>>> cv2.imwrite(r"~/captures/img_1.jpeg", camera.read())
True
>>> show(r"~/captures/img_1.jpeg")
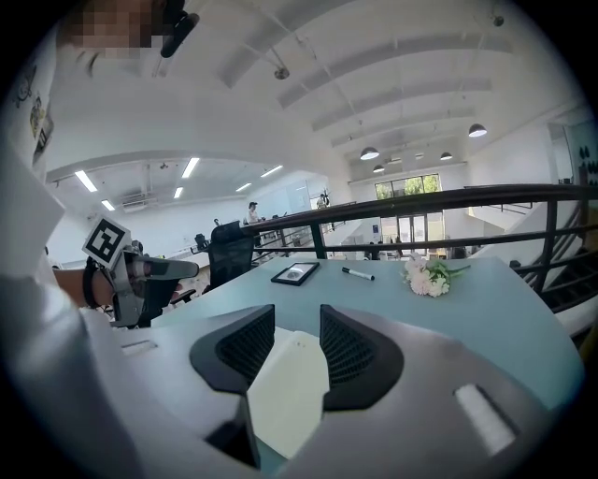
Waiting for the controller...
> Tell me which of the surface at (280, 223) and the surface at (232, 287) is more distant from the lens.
Of the surface at (280, 223) and the surface at (232, 287), the more remote from the camera is the surface at (280, 223).
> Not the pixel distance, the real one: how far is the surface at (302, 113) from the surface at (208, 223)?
The surface at (302, 113) and the surface at (208, 223) are 5.44 meters apart.
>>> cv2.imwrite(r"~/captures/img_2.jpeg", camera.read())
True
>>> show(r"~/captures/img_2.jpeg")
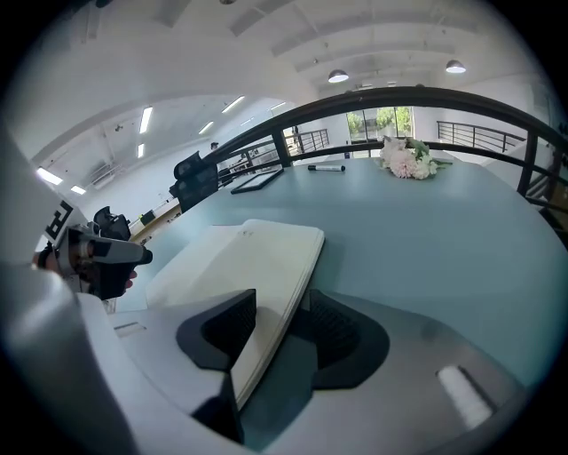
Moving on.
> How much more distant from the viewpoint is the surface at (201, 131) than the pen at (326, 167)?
In this image, the surface at (201, 131) is behind the pen at (326, 167) by roughly 4.05 meters.
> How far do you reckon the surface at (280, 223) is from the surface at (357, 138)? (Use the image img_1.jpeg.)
The surface at (357, 138) lies at a distance from the surface at (280, 223) of about 4.70 meters.
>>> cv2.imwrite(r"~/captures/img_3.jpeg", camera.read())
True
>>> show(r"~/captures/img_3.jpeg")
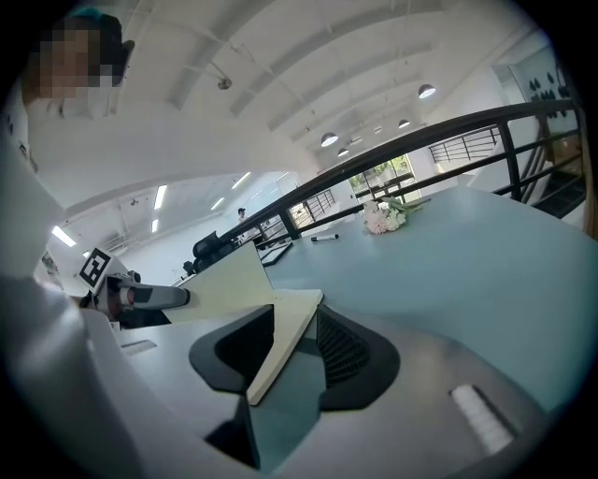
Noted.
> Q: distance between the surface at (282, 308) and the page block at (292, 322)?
distance from the surface at (282, 308) to the page block at (292, 322) is roughly 0.05 meters
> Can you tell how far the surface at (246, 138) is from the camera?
The picture puts the surface at (246, 138) at a depth of 3.11 meters.
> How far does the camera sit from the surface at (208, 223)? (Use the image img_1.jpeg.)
The surface at (208, 223) is at a depth of 5.51 meters.
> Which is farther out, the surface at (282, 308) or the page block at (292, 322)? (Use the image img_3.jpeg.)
Seen from the camera, of the surface at (282, 308) and the page block at (292, 322) the further one is the surface at (282, 308).
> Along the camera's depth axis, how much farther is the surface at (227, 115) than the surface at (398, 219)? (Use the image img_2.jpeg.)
Relative to the camera, the surface at (227, 115) is deeper than the surface at (398, 219) by 4.13 meters.
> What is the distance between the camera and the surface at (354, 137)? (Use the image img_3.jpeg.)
The z-distance from the camera to the surface at (354, 137) is 4.73 meters.
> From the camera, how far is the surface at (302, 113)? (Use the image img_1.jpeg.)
The surface at (302, 113) sits 2.97 meters from the camera.
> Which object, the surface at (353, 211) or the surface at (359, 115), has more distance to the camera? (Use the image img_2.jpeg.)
Looking at the surface at (353, 211) and the surface at (359, 115), the one further back is the surface at (359, 115).
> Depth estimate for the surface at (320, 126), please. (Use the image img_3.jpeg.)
Looking through the camera, the surface at (320, 126) is about 4.08 meters away.
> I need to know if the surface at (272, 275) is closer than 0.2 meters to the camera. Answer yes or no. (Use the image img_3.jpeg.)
No.
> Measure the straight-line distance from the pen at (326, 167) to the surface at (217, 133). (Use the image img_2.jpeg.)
Measured point to point, the pen at (326, 167) and the surface at (217, 133) are 6.59 meters apart.
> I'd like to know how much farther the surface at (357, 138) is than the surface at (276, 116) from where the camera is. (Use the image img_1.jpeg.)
Along the depth axis, the surface at (357, 138) lies beyond the surface at (276, 116) by 1.13 meters.
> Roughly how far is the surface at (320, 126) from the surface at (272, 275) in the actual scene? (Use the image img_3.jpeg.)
As the crow flies, the surface at (320, 126) to the surface at (272, 275) is 5.40 meters.
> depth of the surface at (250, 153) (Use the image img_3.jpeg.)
The scene depth at the surface at (250, 153) is 3.21 meters.
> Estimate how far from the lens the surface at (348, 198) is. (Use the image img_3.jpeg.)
The camera is separated from the surface at (348, 198) by 6.08 meters.
